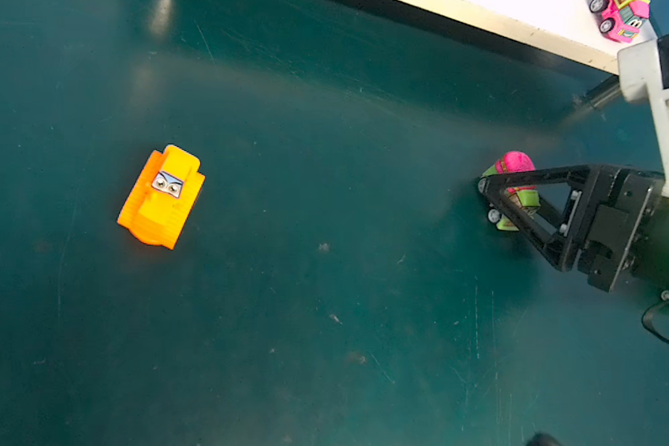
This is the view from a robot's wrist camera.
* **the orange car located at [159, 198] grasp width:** 28 millimetres
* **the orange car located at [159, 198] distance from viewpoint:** 208 millimetres
